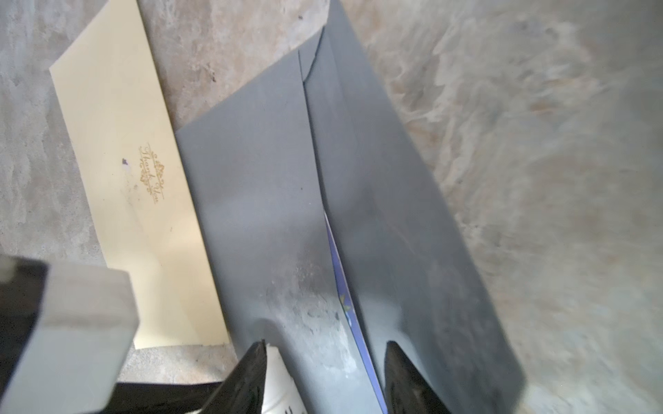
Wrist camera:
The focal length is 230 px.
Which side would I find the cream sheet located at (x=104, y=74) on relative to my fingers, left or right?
That's left.
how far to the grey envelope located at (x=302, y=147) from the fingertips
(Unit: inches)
The grey envelope located at (x=302, y=147) is 3 in away.
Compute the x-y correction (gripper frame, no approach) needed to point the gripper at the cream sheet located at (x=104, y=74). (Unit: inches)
The sideways and vertical offset from the gripper's axis to the cream sheet located at (x=104, y=74) is 6 in left and 4 in up.
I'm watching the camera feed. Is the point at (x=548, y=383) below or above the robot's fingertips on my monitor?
The point at (x=548, y=383) appears below the robot's fingertips in the picture.
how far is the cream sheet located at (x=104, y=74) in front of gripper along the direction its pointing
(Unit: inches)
It's 5 in.
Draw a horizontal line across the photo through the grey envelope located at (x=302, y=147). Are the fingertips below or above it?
The fingertips appear below the grey envelope located at (x=302, y=147) in the photo.
